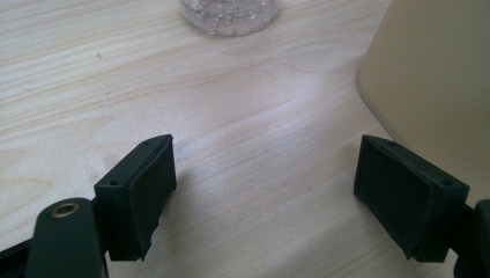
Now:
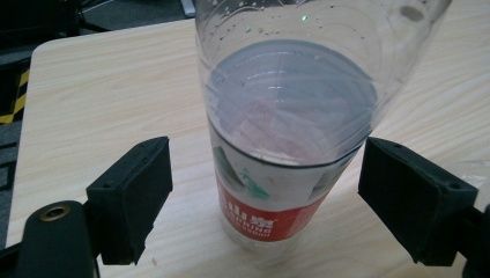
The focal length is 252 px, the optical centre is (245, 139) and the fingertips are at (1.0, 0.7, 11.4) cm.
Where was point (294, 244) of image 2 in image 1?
[270, 32]
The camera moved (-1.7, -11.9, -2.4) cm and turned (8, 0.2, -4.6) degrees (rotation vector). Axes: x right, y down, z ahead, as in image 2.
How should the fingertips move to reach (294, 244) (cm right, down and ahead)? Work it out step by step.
Same point in image 1: (270, 32)
Lens distortion: small
Corrected for the turn = (270, 32) rotated by (-8, -0.2, 4.6) degrees = (275, 74)
Disparity in y = 74 - 244 = -170 px
Pixels from centre = 74 - 139 = -65 px
Depth = (focal length * move down - pixels from centre * move ahead) / disparity = (252 * (-11.9) - (-65) * (-2.4)) / (-170) = (-2998.8 - 156) / (-170) = -3154.8 / (-170) = 18.6 cm
Right of the camera = (x - centre x) * depth / focal length = (294 - 245) * 18.6 / 252 = 3.6 cm
Down from the camera = (y - centre y) * depth / focal length = (244 - 139) * 18.6 / 252 = 7.8 cm
Offset = (right, down, depth) - fingertips = (3.6, 7.8, 18.6) - (1.0, 0.7, 11.4) = (2.6, 7.1, 7.2) cm
If I closed now, would that point be between the fingertips? no
